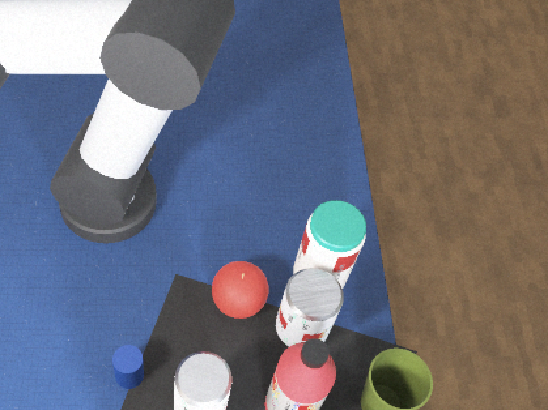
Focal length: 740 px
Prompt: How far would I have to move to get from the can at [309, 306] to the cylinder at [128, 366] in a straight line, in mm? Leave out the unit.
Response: 235

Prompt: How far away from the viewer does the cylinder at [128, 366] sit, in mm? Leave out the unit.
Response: 909

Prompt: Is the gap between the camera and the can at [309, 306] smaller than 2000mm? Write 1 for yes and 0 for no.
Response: 1

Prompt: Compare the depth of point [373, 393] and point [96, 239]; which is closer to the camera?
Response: point [373, 393]

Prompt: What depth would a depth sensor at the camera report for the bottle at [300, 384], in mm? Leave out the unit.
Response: 833

